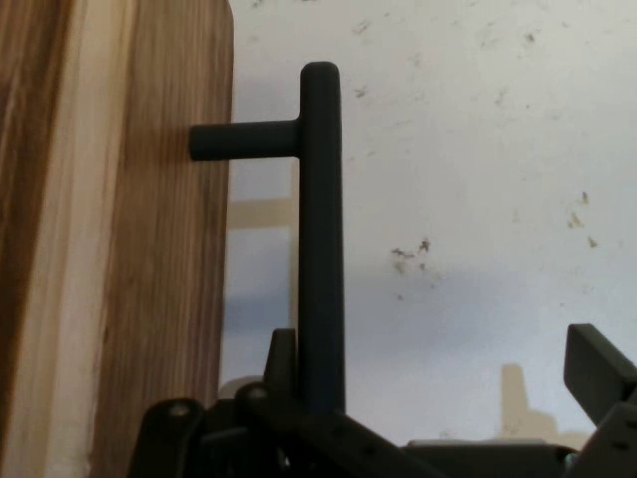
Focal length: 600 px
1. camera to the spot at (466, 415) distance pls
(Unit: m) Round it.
0.24 metres
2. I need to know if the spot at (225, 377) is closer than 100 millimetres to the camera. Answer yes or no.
no
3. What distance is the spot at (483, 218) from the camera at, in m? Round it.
0.26 metres
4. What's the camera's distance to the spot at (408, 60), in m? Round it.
0.30 metres
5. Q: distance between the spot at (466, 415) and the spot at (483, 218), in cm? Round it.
8 centimetres
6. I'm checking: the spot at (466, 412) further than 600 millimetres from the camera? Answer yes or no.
no
